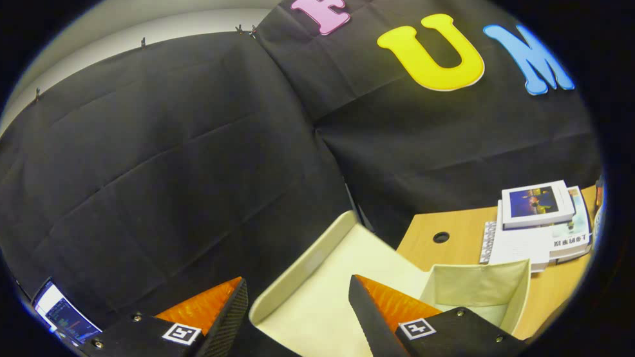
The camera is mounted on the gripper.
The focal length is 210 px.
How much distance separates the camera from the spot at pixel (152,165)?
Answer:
approximately 525 millimeters
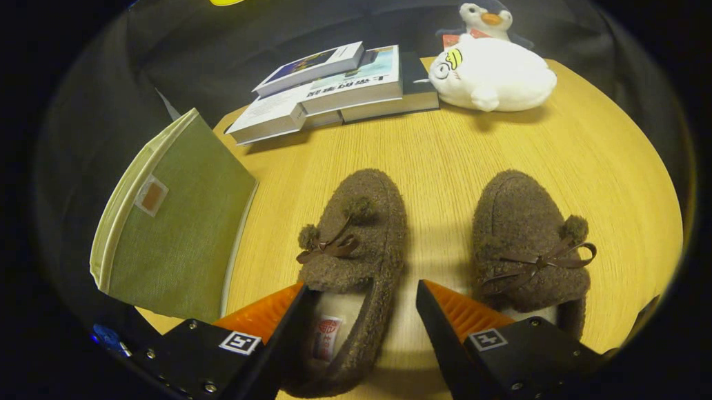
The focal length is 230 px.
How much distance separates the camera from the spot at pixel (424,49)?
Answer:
approximately 510 millimeters
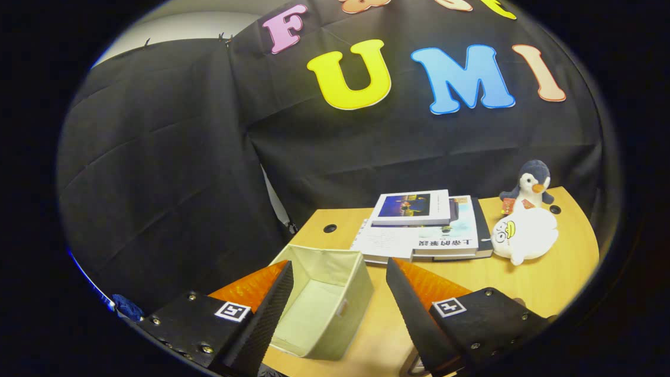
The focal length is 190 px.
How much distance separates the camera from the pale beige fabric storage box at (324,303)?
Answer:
approximately 409 millimeters
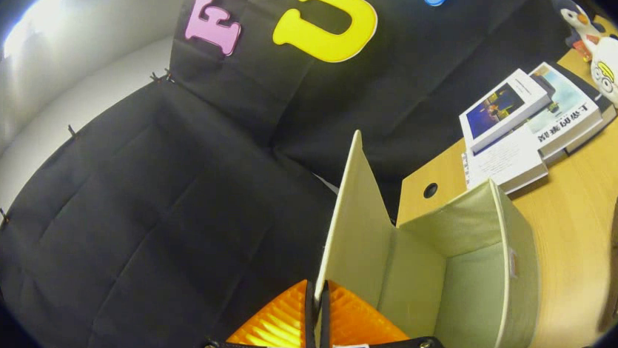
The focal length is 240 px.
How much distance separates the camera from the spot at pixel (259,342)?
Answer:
approximately 70 millimeters
